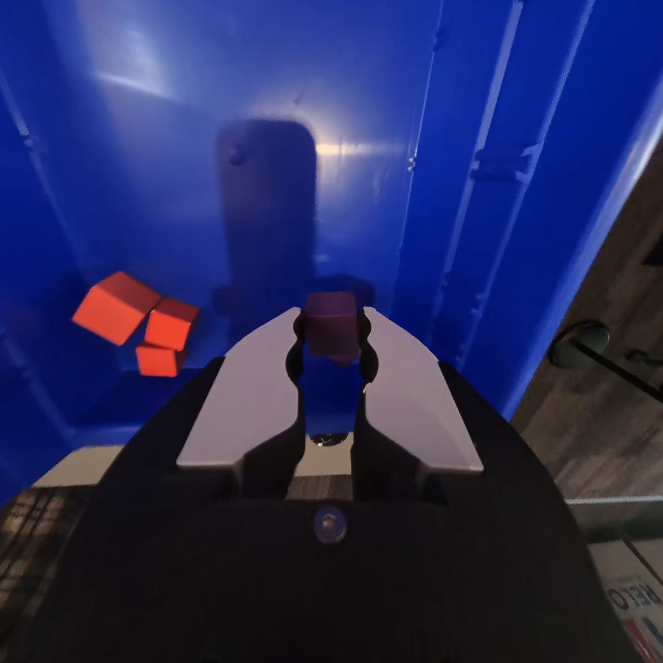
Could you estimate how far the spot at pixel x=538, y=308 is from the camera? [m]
~0.084 meters
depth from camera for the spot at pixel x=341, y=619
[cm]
~3.9 centimeters
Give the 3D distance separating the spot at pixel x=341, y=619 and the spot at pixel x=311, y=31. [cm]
~18.5 centimeters
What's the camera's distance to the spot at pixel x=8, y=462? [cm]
~12.4 centimeters
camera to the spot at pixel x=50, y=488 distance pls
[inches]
~14.1 inches
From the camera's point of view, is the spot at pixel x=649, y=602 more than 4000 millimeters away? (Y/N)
N
